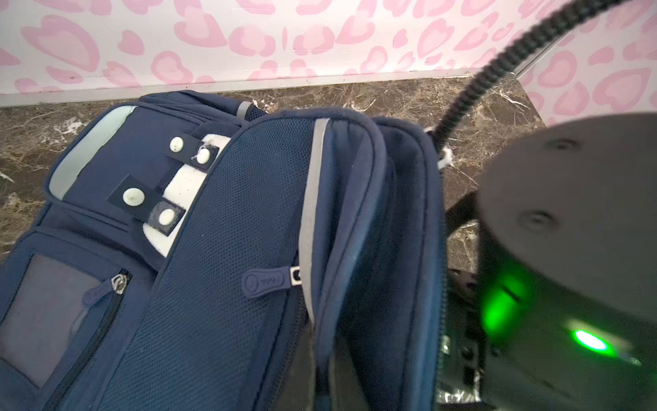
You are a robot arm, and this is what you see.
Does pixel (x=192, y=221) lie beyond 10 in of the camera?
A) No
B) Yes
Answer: A) No
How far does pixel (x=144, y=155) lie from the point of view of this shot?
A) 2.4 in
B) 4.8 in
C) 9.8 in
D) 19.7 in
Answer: C) 9.8 in
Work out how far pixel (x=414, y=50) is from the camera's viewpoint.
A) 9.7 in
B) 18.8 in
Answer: B) 18.8 in
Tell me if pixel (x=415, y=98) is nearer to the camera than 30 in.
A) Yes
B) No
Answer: A) Yes
